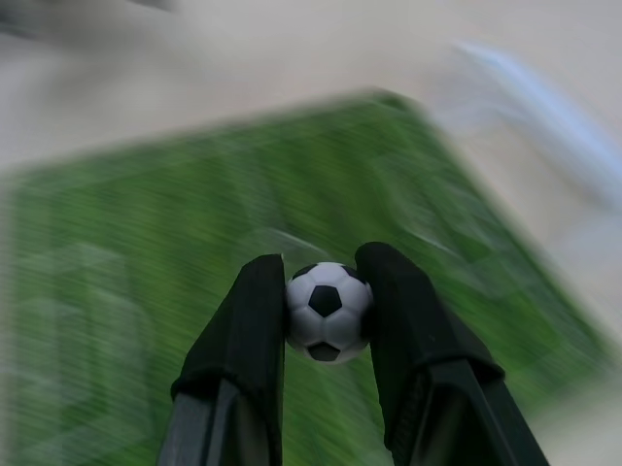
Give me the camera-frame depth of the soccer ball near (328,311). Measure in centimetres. 8.1 cm.
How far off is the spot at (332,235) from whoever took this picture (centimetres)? 20.6 cm.
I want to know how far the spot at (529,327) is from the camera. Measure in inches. 7.2 in.
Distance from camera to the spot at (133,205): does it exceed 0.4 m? No.
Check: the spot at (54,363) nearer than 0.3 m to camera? Yes.
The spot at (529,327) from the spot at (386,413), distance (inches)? 5.7 in.
